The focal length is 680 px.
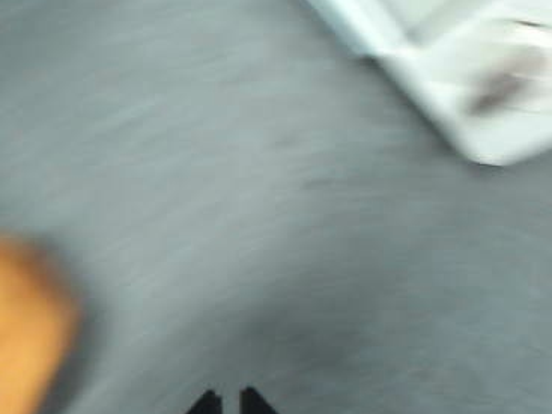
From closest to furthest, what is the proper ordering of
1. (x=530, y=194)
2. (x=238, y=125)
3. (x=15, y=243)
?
(x=15, y=243), (x=238, y=125), (x=530, y=194)

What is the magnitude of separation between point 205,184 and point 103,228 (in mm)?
48

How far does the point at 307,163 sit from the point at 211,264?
0.218ft

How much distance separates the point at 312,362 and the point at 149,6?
0.544ft

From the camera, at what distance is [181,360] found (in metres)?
0.259

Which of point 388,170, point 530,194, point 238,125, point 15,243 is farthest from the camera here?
point 530,194

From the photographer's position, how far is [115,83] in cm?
27.7

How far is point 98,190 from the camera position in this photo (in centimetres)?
26.3

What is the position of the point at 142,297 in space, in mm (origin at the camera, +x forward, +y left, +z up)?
(260, 52, -35)

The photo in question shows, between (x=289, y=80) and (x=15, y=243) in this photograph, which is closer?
(x=15, y=243)

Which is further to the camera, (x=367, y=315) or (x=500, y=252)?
(x=500, y=252)

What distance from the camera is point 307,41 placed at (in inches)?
12.63

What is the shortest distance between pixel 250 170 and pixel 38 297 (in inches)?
4.41

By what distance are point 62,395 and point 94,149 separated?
0.313ft

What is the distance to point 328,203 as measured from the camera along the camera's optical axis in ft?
1.002

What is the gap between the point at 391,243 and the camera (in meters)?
0.314

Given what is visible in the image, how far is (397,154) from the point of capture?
1.074ft

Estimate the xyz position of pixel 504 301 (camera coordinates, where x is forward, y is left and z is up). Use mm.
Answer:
(332, -109, -46)

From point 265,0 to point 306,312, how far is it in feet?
0.468

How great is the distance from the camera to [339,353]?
0.289 metres

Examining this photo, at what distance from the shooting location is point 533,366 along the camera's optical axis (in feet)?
1.078

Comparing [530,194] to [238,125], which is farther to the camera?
[530,194]

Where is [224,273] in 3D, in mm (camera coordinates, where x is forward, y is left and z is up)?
(277, 21, -27)
